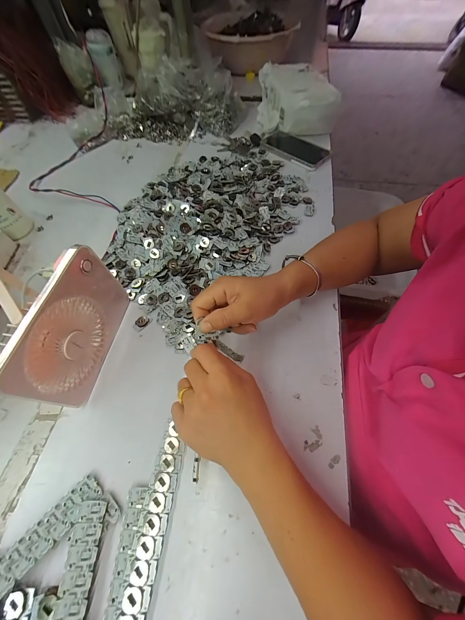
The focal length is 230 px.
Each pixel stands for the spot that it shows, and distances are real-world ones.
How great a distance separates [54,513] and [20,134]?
3.105 ft

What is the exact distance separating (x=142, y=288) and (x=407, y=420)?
38.3 cm

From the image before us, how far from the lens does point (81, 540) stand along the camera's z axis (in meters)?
0.240

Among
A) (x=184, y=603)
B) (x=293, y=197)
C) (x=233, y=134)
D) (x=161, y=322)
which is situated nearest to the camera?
(x=184, y=603)

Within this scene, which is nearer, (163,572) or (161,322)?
(163,572)

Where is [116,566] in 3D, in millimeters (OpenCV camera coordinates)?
(-117, 259, 234)

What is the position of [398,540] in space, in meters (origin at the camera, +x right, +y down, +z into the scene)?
(0.180, 0.250, 0.252)

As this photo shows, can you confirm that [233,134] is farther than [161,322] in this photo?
Yes

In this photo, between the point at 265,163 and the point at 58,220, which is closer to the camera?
the point at 58,220

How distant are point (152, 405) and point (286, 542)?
0.204 meters

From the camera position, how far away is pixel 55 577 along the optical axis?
0.752 ft

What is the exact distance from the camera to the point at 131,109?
0.664 meters

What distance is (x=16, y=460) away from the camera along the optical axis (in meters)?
0.287

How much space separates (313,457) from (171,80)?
35.26 inches

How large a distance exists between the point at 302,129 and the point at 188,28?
1.724ft

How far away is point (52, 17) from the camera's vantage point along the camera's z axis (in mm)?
675

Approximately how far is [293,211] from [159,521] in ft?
1.699

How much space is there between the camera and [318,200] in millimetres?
488

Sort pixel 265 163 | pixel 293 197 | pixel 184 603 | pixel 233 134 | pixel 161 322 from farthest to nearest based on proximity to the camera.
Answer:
pixel 233 134, pixel 265 163, pixel 293 197, pixel 161 322, pixel 184 603

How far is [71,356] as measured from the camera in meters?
0.278

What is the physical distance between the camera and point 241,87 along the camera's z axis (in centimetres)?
75.6

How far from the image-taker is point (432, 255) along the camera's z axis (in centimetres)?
25.8

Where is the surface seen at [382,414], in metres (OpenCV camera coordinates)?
(0.145, 0.101, 0.224)
